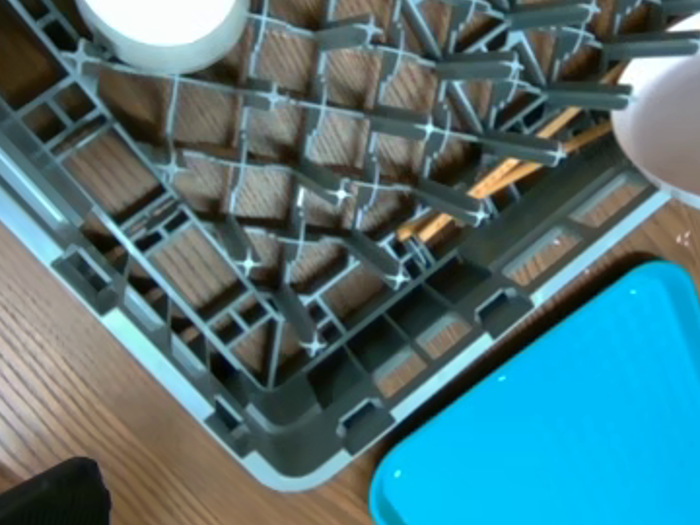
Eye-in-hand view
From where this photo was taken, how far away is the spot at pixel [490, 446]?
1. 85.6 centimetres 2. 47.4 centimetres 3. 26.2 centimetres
2. 47.4 centimetres
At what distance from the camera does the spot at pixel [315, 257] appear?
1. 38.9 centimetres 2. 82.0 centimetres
1. 38.9 centimetres
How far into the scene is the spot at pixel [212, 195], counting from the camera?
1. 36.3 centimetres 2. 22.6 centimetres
1. 36.3 centimetres
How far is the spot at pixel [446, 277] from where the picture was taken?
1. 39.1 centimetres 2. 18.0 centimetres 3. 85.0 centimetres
1. 39.1 centimetres
